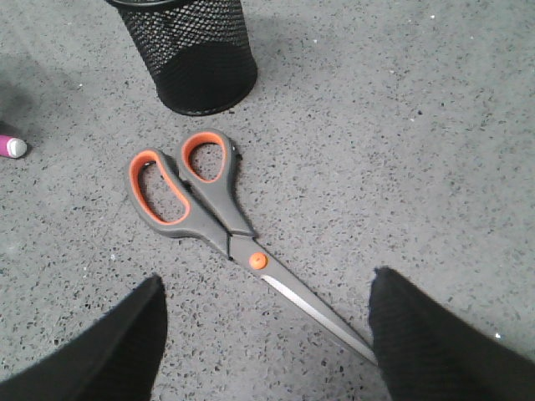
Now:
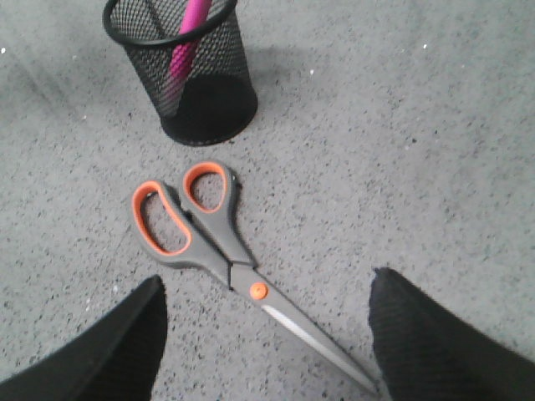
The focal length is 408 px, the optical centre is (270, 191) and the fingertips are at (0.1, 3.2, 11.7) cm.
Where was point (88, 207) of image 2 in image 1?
[84, 176]
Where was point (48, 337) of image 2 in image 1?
[44, 304]
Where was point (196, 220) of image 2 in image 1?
[194, 191]
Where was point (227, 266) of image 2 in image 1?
[226, 236]
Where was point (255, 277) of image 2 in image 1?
[255, 248]
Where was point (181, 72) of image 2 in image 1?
[178, 37]
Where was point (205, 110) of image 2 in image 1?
[203, 79]
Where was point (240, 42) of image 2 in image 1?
[239, 9]
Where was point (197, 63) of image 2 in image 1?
[195, 28]
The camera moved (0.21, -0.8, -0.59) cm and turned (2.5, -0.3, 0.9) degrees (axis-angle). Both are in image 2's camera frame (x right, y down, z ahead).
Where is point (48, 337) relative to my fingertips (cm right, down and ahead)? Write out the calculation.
Match in image 1: (44, 304)
Lens distortion: small
Without the rotation = (44, 304) rotated by (-2.5, 0.3, -0.9) degrees = (46, 327)
Parallax in y = 327 - 337 = -10 px
Pixels from centre = 327 - 191 = 136 px
Depth = (focal length * move down - pixels from centre * move ahead) / parallax = (408 * (-0.8) - 136 * (-0.59)) / (-10) = (-326.4 - (-80.24)) / (-10) = -246.16 / (-10) = 24.6 cm
Right of the camera = (x - centre x) * depth / focal length = (48 - 270) * 24.6 / 408 = -13.4 cm
Down from the camera = (y - centre y) * depth / focal length = (337 - 191) * 24.6 / 408 = 8.8 cm
Offset = (right, down, depth) - fingertips = (-13.4, 8.8, 24.6) - (0.1, 3.2, 11.7) = (-13.5, 5.6, 12.9) cm
Between the fingers? no
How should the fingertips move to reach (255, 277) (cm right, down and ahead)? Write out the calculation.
Match in image 1: (255, 248)
Lens distortion: small
Without the rotation = (255, 248) rotated by (-2.5, 0.3, -0.9) degrees = (258, 266)
Parallax in y = 266 - 277 = -11 px
Pixels from centre = 266 - 191 = 75 px
Depth = (focal length * move down - pixels from centre * move ahead) / parallax = (408 * (-0.8) - 75 * (-0.59)) / (-11) = (-326.4 - (-44.25)) / (-11) = -282.15 / (-11) = 25.6 cm
Right of the camera = (x - centre x) * depth / focal length = (255 - 270) * 25.6 / 408 = -0.9 cm
Down from the camera = (y - centre y) * depth / focal length = (277 - 191) * 25.6 / 408 = 5.4 cm
Offset = (right, down, depth) - fingertips = (-0.9, 5.4, 25.6) - (0.1, 3.2, 11.7) = (-1.0, 2.2, 13.9) cm
Between the fingers? no
